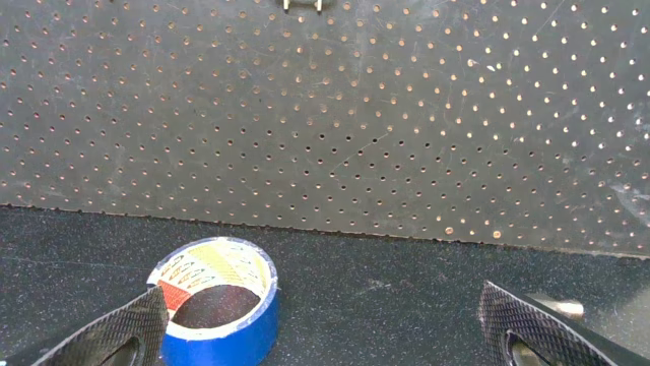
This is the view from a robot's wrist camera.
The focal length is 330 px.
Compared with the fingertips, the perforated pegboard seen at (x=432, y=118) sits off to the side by 0.098 m to the right.
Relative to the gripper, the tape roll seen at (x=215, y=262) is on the left.
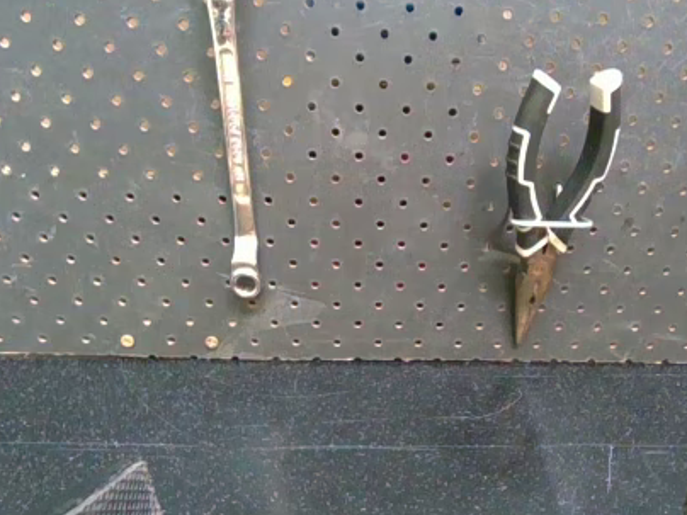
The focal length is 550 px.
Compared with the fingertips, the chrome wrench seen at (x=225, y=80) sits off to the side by 0.109 m to the left.
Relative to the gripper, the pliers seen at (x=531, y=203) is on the right.
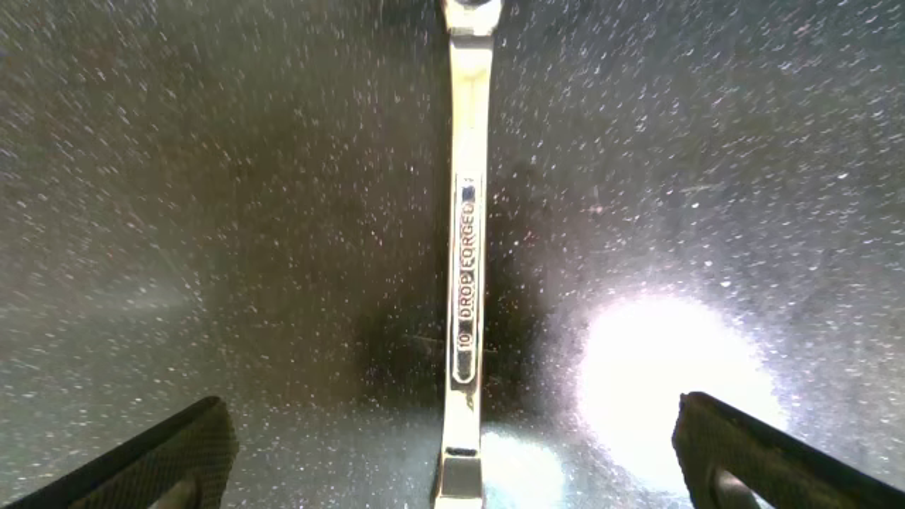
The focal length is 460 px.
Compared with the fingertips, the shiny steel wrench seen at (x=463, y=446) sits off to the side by 0.004 m to the right.
